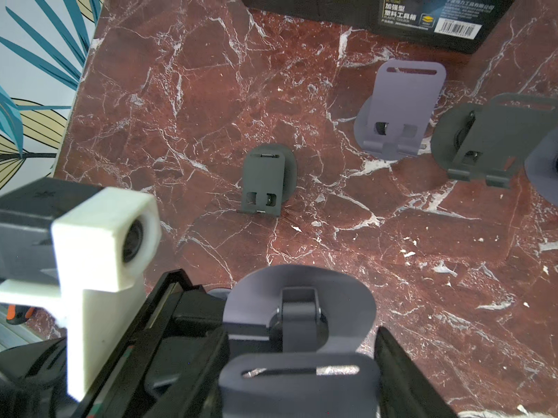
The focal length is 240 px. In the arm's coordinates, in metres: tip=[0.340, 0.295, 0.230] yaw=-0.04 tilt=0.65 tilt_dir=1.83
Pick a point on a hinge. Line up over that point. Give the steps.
Hinge: at (298, 312)
Spot straight below the gripper: (300, 340)
Error right in the image ≈ -0.004 m
Error up in the image ≈ 0.007 m
Image right, in the arm's axes = (cos(yaw), sin(yaw)) = (cos(-0.04), sin(-0.04)) = (0.999, -0.040)
Image up, in the arm's axes = (-sin(yaw), cos(yaw)) = (0.040, 0.999)
Move = error right × image right + error up × image up = -0.004 × (0.999, -0.040) + 0.007 × (0.040, 0.999) = (-0.004, 0.007) m
Goal = tip + move = (0.340, 0.295) + (-0.004, 0.007) = (0.336, 0.302) m
Distance to move = √((-0.004)² + 0.007²) = 0.008 m
Lined up before the move (within 0.02 m)? 0.008 < 0.02, so yes
